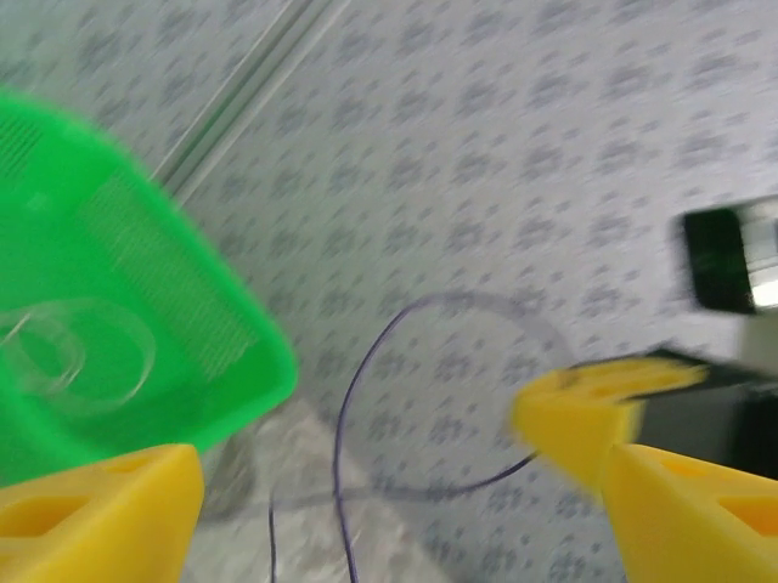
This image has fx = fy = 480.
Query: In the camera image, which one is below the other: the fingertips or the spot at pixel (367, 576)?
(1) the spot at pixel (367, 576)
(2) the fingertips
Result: 1
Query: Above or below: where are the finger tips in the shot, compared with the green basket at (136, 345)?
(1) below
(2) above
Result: 1
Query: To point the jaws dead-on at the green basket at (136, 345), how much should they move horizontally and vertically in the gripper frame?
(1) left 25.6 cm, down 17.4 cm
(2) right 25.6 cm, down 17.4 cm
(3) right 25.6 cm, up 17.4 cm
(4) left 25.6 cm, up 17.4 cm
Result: 1
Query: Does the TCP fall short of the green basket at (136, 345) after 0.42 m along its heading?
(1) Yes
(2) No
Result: 2
